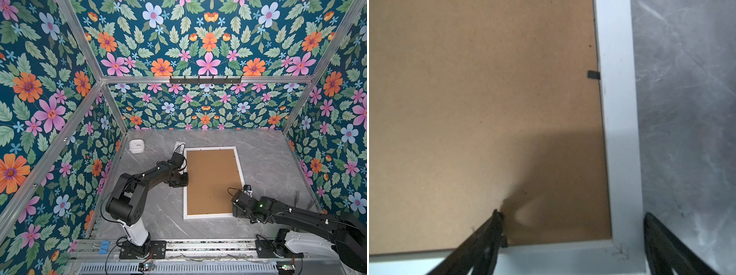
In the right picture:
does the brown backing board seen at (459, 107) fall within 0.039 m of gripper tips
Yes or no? no
